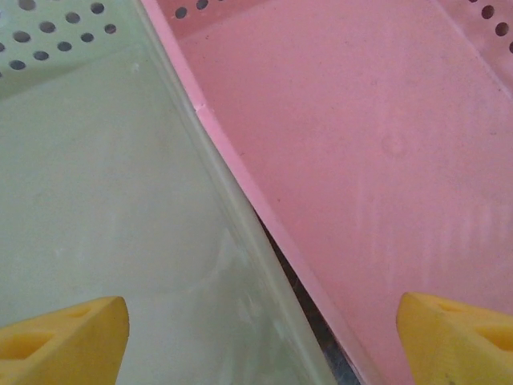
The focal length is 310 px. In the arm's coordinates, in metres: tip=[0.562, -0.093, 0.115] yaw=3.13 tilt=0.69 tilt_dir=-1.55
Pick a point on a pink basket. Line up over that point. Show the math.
Pink basket: at (361, 144)
Going straight down, the gripper lands at: (264, 288)
Error right in the picture ≈ 0.063 m
Error up in the picture ≈ 0.089 m
Picture right, in the arm's axes = (cos(yaw), sin(yaw)) = (cos(3.13), sin(3.13)) = (-1.000, 0.012)
Picture up, in the arm's axes = (-sin(yaw), cos(yaw)) = (-0.012, -1.000)
Move = error right × picture right + error up × picture up = 0.063 × (-1.000, 0.012) + 0.089 × (-0.012, -1.000) = (-0.064, -0.088) m
Target = tip + move = (0.562, -0.093) + (-0.064, -0.088) = (0.498, -0.181) m
Length of the move = √((-0.064)² + (-0.088)²) = 0.109 m
Already lined up (within 0.02 m)? 0.109 ≥ 0.02, so no
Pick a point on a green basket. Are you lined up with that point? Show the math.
Green basket: at (96, 200)
Going straight down, the gripper lands at: (264, 288)
Error right in the picture ≈ -0.102 m
Error up in the picture ≈ 0.050 m
Picture right, in the arm's axes = (cos(yaw), sin(yaw)) = (cos(3.13), sin(3.13)) = (-1.000, 0.012)
Picture up, in the arm's axes = (-sin(yaw), cos(yaw)) = (-0.012, -1.000)
Move = error right × picture right + error up × picture up = -0.102 × (-1.000, 0.012) + 0.050 × (-0.012, -1.000) = (0.101, -0.051) m
Target = tip + move = (0.562, -0.093) + (0.101, -0.051) = (0.663, -0.144) m
Length of the move = √(0.101² + (-0.051)²) = 0.113 m
Lined up (within 0.02 m)? 0.113 ≥ 0.02, so no
